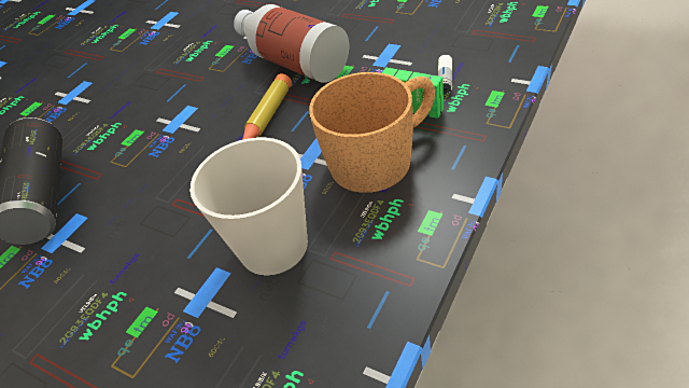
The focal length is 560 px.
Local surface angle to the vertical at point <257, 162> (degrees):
9°
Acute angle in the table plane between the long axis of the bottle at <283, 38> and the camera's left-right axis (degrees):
42°
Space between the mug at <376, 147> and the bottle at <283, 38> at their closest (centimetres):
9 cm
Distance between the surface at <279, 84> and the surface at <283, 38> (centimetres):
5 cm
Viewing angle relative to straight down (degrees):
44°
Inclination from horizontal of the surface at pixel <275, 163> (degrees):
81°
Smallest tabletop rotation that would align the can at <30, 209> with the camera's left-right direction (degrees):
72°
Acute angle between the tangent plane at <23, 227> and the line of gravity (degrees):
0°
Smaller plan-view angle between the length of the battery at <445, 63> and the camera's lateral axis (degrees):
82°
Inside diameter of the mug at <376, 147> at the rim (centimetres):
8 cm
